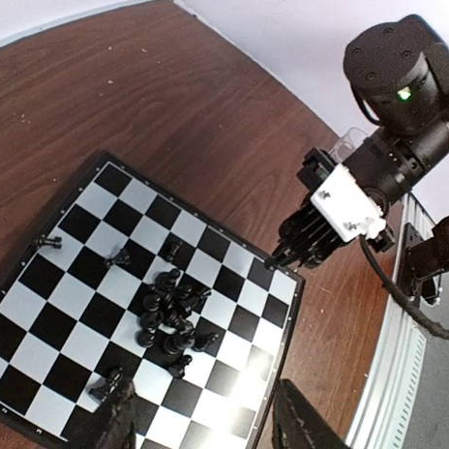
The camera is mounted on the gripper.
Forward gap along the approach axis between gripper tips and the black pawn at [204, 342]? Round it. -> Roughly 15 cm ahead of the tips.
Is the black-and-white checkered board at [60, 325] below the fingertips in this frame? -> No.
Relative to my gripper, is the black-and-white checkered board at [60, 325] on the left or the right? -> Left, as far as I can tell.
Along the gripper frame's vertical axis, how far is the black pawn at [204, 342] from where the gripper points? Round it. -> Move 12 cm down.
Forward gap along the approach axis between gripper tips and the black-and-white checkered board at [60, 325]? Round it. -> Around 13 cm forward.
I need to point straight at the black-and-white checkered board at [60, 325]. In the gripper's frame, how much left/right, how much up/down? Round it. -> Shift 12 cm left and 9 cm down.
